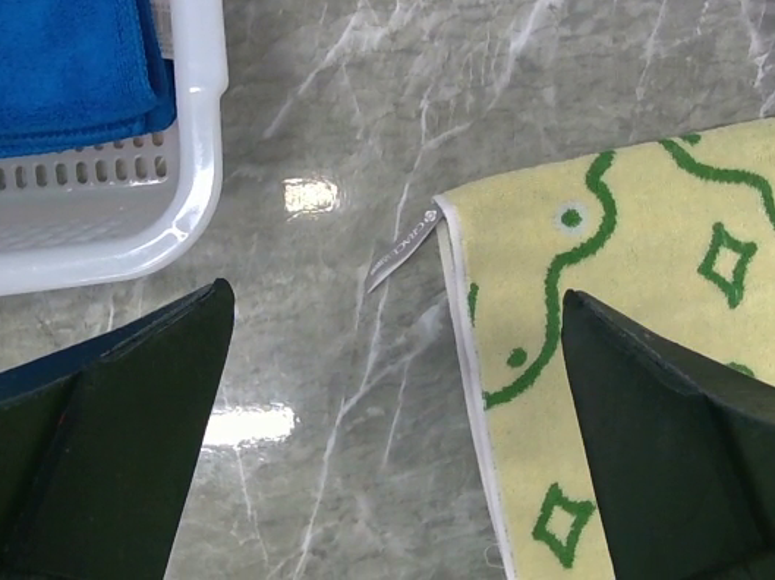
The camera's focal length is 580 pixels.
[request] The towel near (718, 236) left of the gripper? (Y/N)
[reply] N
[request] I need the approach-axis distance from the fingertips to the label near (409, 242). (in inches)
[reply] 4.4 inches
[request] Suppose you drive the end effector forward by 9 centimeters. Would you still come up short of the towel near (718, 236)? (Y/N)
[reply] Y
